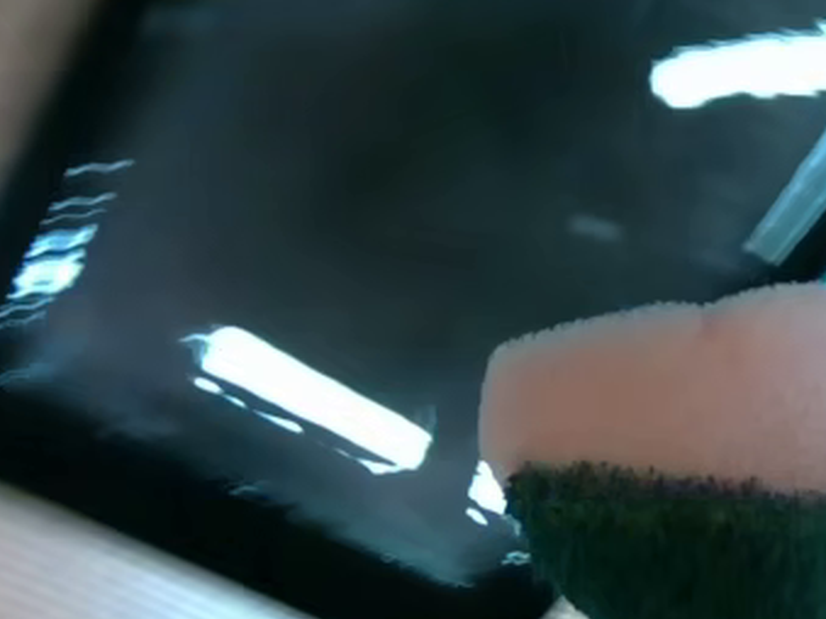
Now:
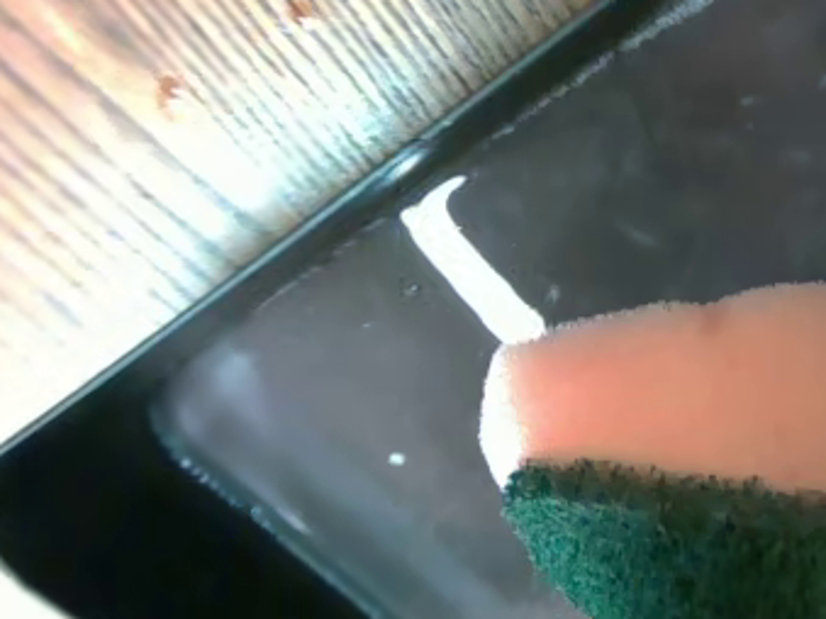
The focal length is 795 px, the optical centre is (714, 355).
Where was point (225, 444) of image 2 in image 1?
[73, 380]
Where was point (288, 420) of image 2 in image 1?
[109, 339]
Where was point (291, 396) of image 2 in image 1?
[103, 316]
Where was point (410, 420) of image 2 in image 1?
[191, 302]
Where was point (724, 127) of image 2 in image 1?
[280, 11]
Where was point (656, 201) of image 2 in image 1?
[266, 73]
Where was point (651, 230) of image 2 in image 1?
[273, 94]
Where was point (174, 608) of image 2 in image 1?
[64, 486]
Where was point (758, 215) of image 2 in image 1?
[329, 58]
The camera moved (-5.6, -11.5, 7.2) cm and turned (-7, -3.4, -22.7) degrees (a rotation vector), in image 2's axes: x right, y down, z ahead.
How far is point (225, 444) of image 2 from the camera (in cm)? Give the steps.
In image 1: (73, 380)
Lens distortion: too large to triangulate
Depth ~ 17.4 cm
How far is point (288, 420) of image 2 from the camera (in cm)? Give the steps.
In image 1: (109, 339)
Lens distortion: too large to triangulate
Depth ~ 16.9 cm
